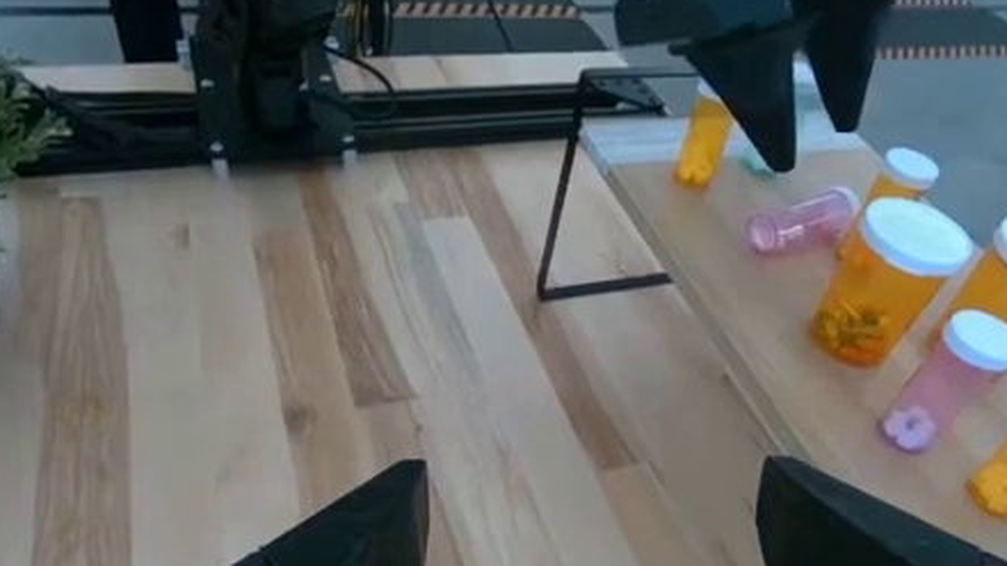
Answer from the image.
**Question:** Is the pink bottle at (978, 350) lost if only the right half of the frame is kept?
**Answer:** no

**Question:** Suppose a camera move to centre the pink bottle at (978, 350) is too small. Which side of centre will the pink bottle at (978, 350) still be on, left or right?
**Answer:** right

